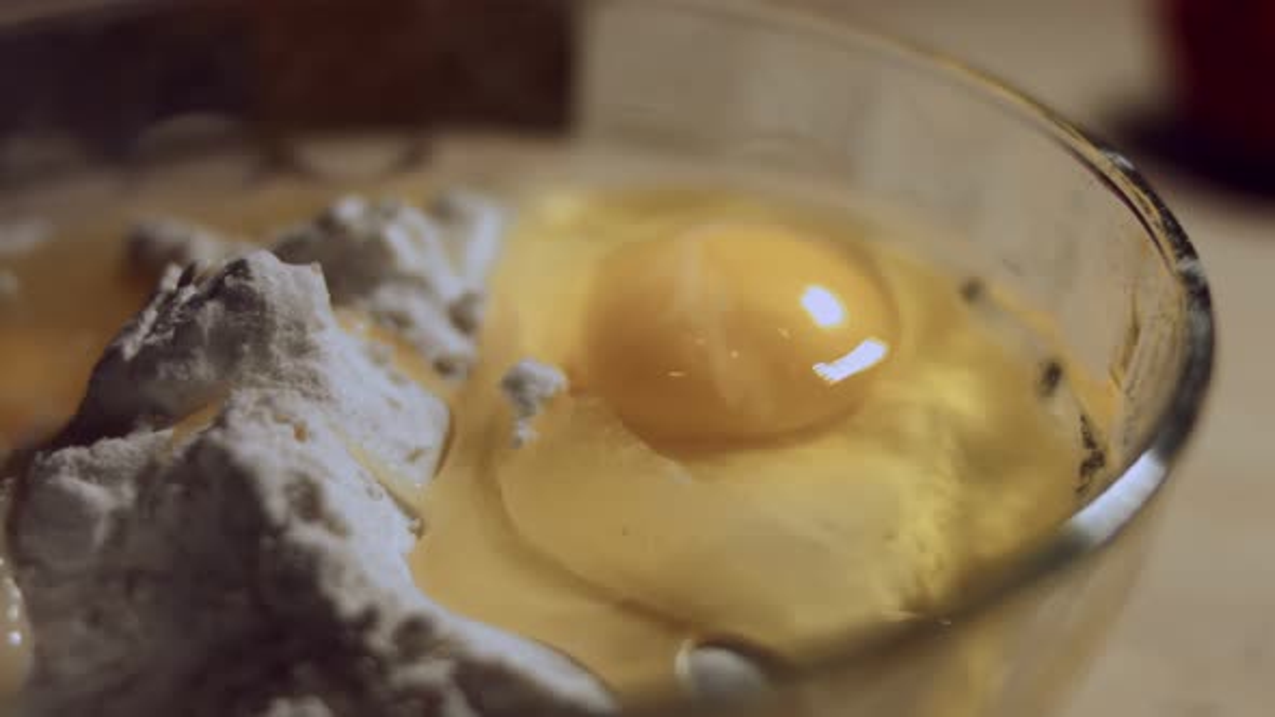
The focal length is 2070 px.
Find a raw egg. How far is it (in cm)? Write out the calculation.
Pixel: (733, 333)
Opposite edges: (586, 340), (895, 325)
Apparent span = √((895 − 586)² + (340 − 325)²) = 309 px
Actual span ≈ 3.9 cm
Distance = focal length × actual span ÷ apparent span = 2070 × 3.9 ÷ 309 = 26.1 cm
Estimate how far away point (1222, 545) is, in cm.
31.8
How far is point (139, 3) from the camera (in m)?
0.323
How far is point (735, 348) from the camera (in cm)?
25.6
